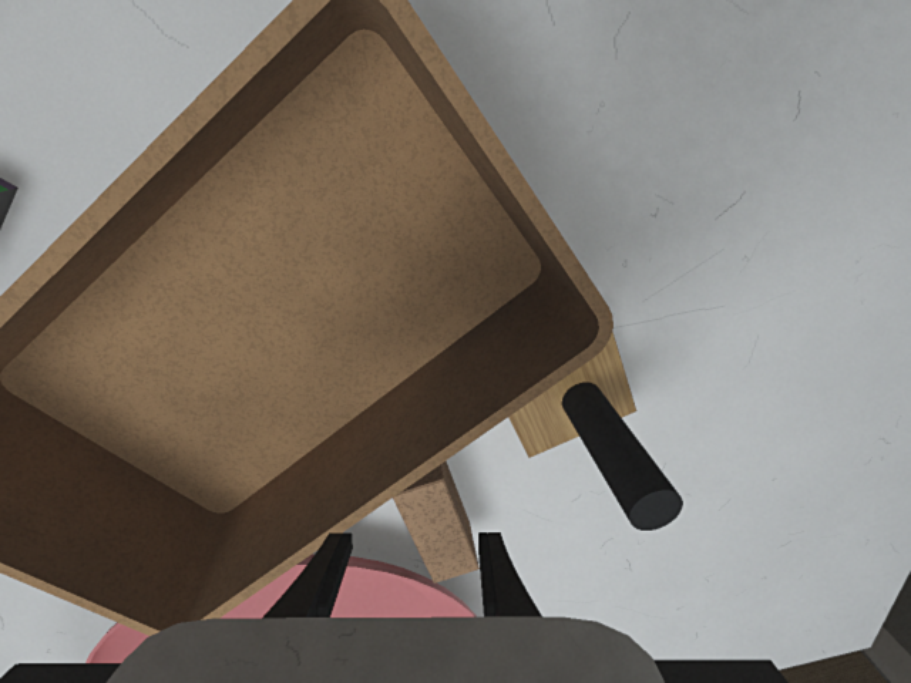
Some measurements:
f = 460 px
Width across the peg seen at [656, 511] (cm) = 1.9
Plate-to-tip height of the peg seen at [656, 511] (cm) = 6.8
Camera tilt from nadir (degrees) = 29
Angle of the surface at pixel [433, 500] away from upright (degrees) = 90
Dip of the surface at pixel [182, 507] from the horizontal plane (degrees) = 90
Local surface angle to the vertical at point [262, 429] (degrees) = 90
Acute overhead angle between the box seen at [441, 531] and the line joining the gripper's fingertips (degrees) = 74
